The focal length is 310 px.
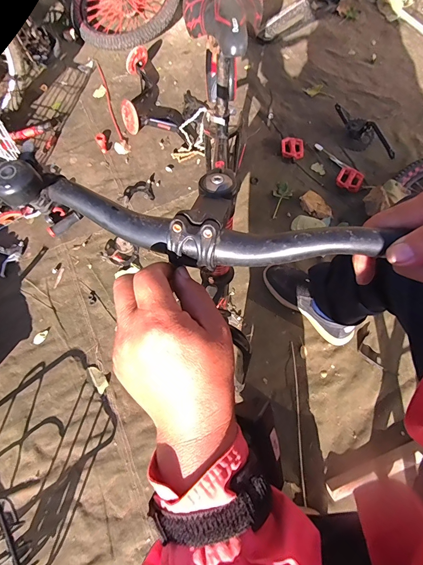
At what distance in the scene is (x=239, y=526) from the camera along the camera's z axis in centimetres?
20.1

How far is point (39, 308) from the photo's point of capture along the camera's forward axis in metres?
0.859

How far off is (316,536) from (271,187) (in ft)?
3.054

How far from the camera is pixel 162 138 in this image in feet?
3.567

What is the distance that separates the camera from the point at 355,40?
1293mm

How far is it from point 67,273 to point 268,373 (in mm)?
621

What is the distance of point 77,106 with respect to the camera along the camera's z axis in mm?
1148

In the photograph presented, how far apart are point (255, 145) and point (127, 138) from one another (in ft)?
1.499

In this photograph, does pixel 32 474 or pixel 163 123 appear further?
pixel 163 123

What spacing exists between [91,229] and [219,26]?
669 mm

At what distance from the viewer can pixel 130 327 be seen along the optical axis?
8.74 inches

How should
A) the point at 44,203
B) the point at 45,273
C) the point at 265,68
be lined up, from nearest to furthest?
the point at 44,203 < the point at 45,273 < the point at 265,68

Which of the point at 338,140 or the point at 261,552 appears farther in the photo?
the point at 338,140

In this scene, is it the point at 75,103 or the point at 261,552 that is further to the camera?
the point at 75,103

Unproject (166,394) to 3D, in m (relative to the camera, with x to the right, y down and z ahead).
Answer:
(-0.032, 0.077, 0.221)

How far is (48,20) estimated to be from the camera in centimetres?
134.1

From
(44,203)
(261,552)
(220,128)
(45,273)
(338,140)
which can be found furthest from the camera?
(338,140)

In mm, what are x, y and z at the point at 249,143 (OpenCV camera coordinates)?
(133, -492, 1076)

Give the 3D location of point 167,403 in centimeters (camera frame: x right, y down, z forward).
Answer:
(-3.1, 8.4, 22.2)

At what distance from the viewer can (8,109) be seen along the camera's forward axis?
1089 millimetres

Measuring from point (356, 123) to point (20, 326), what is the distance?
4.032 feet

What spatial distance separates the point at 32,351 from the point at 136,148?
28.57 inches

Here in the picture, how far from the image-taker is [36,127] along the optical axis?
3.509ft
